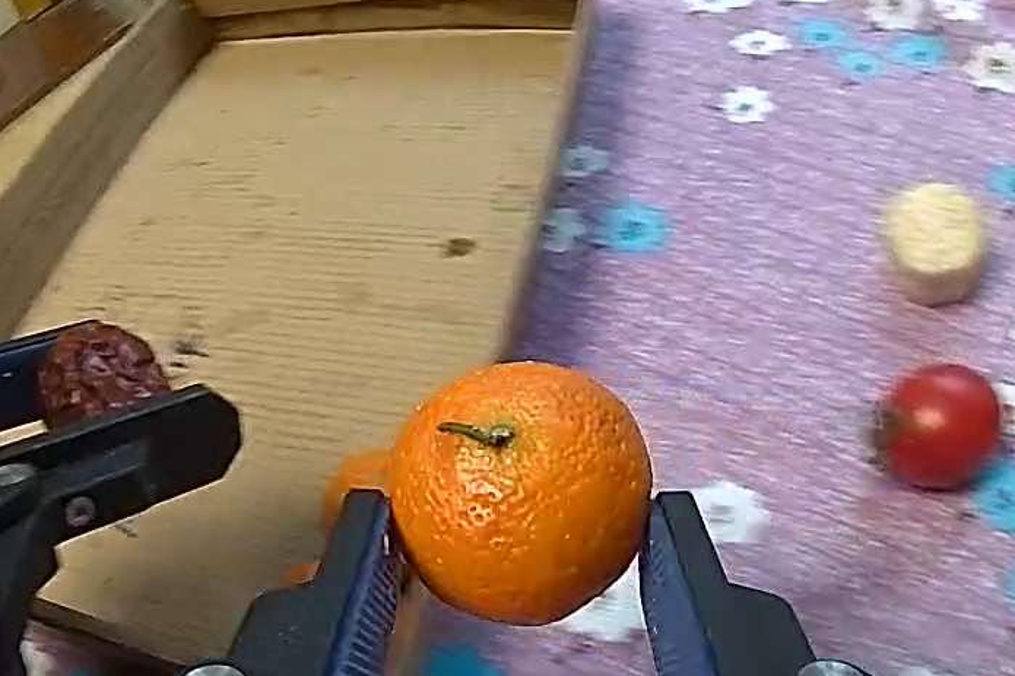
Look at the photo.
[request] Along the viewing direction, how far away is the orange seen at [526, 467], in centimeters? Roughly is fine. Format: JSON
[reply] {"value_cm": 11}
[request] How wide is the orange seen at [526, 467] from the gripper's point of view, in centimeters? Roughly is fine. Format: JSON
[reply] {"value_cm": 3}
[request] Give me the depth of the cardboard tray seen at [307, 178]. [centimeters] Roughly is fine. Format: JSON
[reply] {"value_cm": 34}
